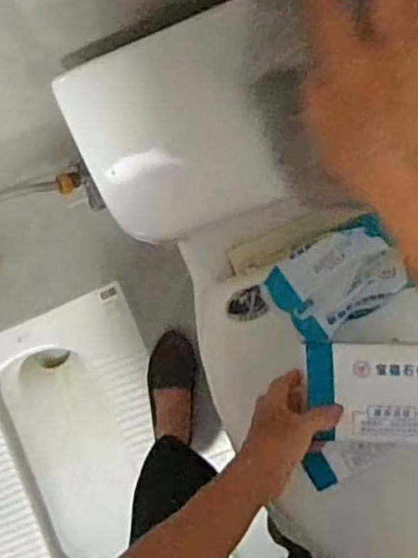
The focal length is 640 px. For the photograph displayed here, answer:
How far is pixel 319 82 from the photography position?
0.37 metres

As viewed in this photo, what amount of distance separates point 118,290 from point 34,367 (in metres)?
0.29

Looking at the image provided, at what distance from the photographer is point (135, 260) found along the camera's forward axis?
1197 millimetres

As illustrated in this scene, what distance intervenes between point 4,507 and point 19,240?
51.5 cm

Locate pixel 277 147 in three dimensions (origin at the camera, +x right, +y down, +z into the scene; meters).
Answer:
(0.044, -0.087, 0.418)

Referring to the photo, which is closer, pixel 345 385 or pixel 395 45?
pixel 395 45

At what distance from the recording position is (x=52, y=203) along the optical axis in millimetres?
1160

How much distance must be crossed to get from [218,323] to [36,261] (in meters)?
0.53

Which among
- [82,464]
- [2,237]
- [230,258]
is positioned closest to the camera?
[230,258]

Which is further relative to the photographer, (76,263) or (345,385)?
(76,263)

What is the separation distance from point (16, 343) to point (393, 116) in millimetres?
989

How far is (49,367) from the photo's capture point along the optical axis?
4.465 feet

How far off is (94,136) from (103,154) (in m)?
0.01

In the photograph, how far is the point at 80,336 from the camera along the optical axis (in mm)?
1220

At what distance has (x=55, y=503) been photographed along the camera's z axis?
4.283 ft

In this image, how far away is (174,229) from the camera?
0.47 m

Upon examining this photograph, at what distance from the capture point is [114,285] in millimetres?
1205

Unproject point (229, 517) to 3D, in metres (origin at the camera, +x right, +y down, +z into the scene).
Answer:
(0.013, 0.183, 0.528)

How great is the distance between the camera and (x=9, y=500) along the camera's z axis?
1245 millimetres

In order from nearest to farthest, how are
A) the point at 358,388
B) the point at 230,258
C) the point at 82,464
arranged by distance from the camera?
1. the point at 358,388
2. the point at 230,258
3. the point at 82,464

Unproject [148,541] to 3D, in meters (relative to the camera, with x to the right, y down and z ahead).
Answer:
(-0.046, 0.188, 0.487)

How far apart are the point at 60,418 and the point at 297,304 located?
0.82m

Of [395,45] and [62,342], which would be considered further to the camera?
[62,342]
